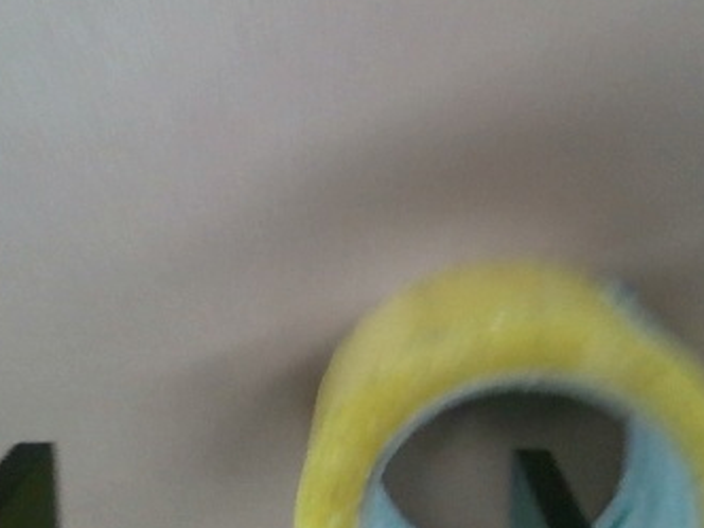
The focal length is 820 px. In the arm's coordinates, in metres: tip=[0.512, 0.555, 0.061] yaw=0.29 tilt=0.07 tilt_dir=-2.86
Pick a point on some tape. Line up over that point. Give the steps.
Tape: pixel (522, 323)
Going straight down, the gripper lands at: (300, 441)
Offset right in the picture ~ 0.047 m
Offset up in the picture ~ 0.028 m
Picture right, in the arm's axes = (cos(yaw), sin(yaw)) = (cos(0.29), sin(0.29)) = (0.958, 0.286)
Picture up, in the arm's axes = (-sin(yaw), cos(yaw)) = (-0.286, 0.958)
Move = offset right * picture right + offset up * picture up = 0.047 * (0.958, 0.286) + 0.028 * (-0.286, 0.958) = (0.037, 0.040) m
Target = tip + move = (0.512, 0.555) + (0.037, 0.040) = (0.549, 0.595) m
Distance to move = sqrt(0.037**2 + 0.040**2) = 0.054 m
Lined up before moving (within 0.02 m)? 0.054 >= 0.02, so no
